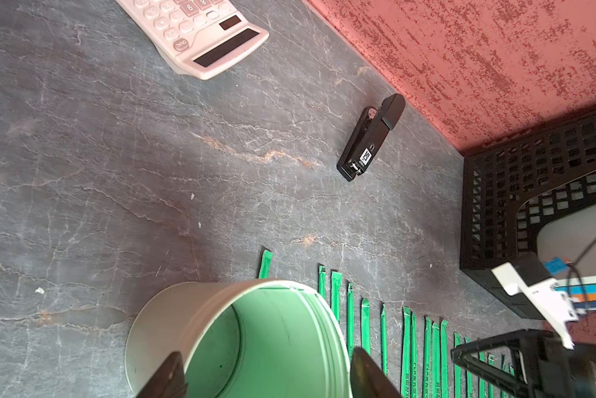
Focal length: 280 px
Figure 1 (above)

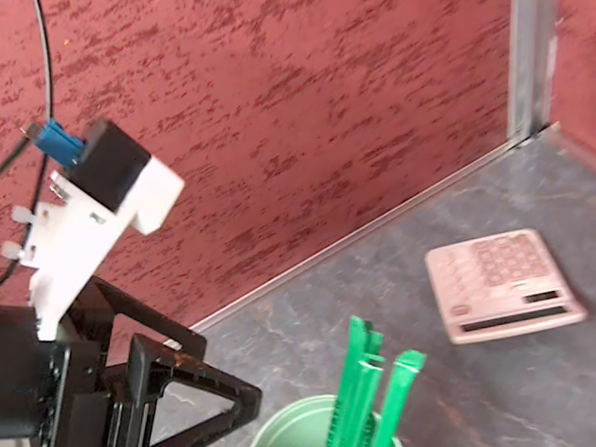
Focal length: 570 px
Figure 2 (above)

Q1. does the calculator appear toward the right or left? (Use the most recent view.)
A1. right

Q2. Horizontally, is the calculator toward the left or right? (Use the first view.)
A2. left

